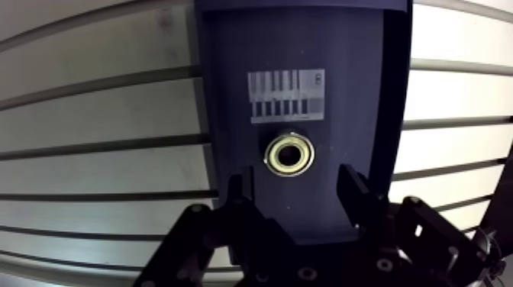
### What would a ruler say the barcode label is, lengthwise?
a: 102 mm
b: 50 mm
b

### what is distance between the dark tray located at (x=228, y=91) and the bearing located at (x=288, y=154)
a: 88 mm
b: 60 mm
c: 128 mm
b

